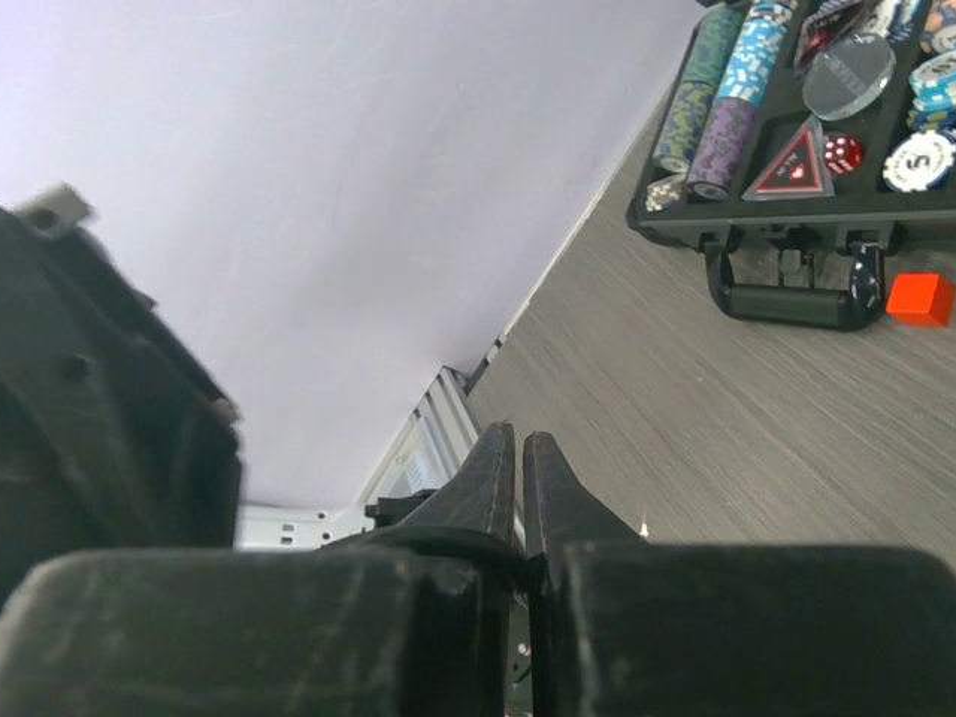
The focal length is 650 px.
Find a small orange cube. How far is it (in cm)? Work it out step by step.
Location: (923, 295)
Opposite edges: (920, 274), (920, 326)
Size in pixels = 326 - 274 = 52 px
Actual size ≈ 3.1 cm
Depth = focal length * actual size / size in pixels = 650 * 3.1 / 52 = 38.8 cm
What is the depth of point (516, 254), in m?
0.807
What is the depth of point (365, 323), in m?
0.784
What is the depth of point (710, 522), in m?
0.467
